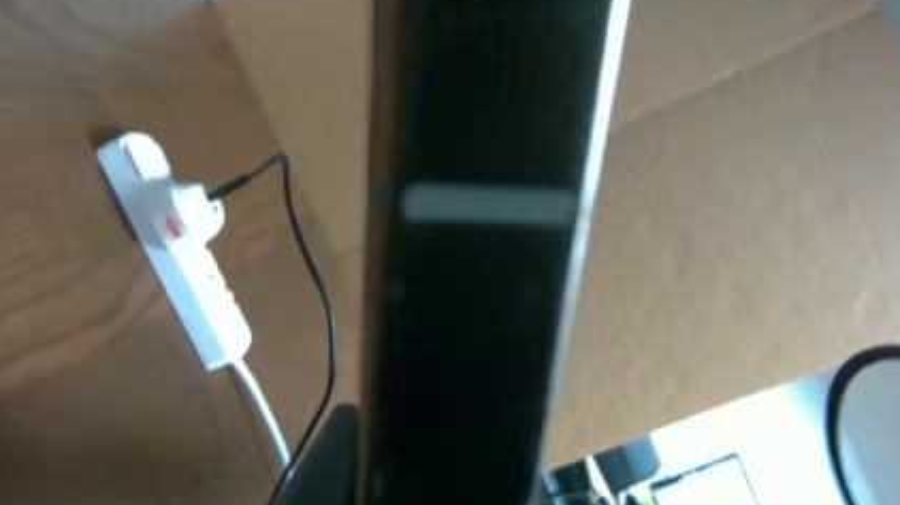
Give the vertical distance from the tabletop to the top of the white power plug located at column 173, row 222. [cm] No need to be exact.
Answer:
It reaches 6 centimetres.
